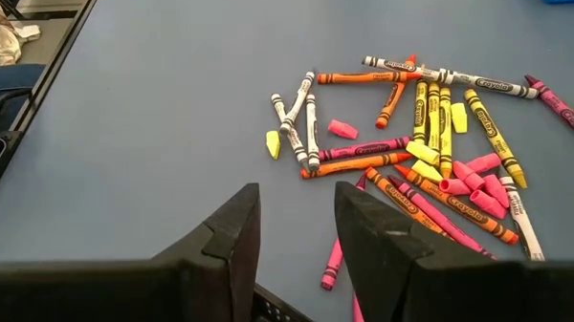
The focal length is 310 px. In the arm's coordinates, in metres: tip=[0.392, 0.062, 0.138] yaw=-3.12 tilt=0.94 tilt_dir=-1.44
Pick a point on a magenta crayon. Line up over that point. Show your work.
Magenta crayon: at (381, 145)
Spot straight below the gripper: (309, 276)
Offset right in the picture ≈ 0.067 m
Offset up in the picture ≈ 0.099 m
Picture right, in the arm's axes = (cos(yaw), sin(yaw)) = (cos(-3.12), sin(-3.12)) = (-1.000, -0.022)
Picture up, in the arm's axes = (-sin(yaw), cos(yaw)) = (0.022, -1.000)
Move = offset right · picture right + offset up · picture up = 0.067 · (-1.000, -0.022) + 0.099 · (0.022, -1.000) = (-0.065, -0.100) m
New position = tip + move = (0.392, 0.062) + (-0.065, -0.100) = (0.327, -0.038) m
Distance to move = √((-0.065)² + (-0.100)²) = 0.119 m
Lined up before the move (within 0.02 m)? 0.119 ≥ 0.02, so no
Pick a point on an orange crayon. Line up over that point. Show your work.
Orange crayon: at (476, 217)
Spot straight below the gripper: (309, 276)
Offset right in the picture ≈ 0.123 m
Offset up in the picture ≈ 0.034 m
Picture right, in the arm's axes = (cos(yaw), sin(yaw)) = (cos(-3.12), sin(-3.12)) = (-1.000, -0.022)
Picture up, in the arm's axes = (-sin(yaw), cos(yaw)) = (0.022, -1.000)
Move = offset right · picture right + offset up · picture up = 0.123 · (-1.000, -0.022) + 0.034 · (0.022, -1.000) = (-0.122, -0.037) m
New position = tip + move = (0.392, 0.062) + (-0.122, -0.037) = (0.270, 0.025) m
Distance to move = √((-0.122)² + (-0.037)²) = 0.127 m
Lined up before the move (within 0.02 m)? 0.127 ≥ 0.02, so no
